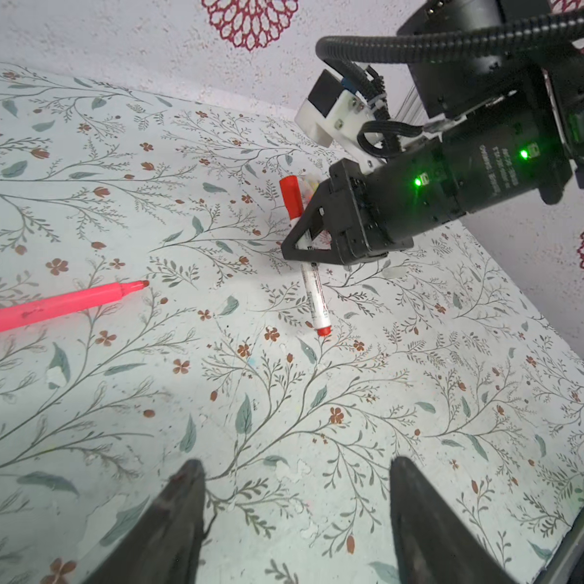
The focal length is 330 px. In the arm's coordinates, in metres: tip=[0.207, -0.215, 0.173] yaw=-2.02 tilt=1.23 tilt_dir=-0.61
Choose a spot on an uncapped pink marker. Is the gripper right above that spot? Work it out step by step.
Uncapped pink marker: at (56, 308)
Spot straight below the gripper: (190, 549)
Offset right in the picture: about -0.131 m
Offset up in the picture: about 0.137 m
Picture right, in the arm's axes = (cos(yaw), sin(yaw)) = (cos(-2.02), sin(-2.02)) = (-0.434, -0.901)
Picture up, in the arm's axes = (-sin(yaw), cos(yaw)) = (0.901, -0.434)
Move = offset right * picture right + offset up * picture up = -0.131 * (-0.434, -0.901) + 0.137 * (0.901, -0.434) = (0.180, 0.059) m
New position = tip + move = (0.207, -0.215) + (0.180, 0.059) = (0.387, -0.156) m
Length of the move = sqrt(0.180^2 + 0.059^2) = 0.189 m
Lined up (within 0.02 m)? 0.189 >= 0.02, so no
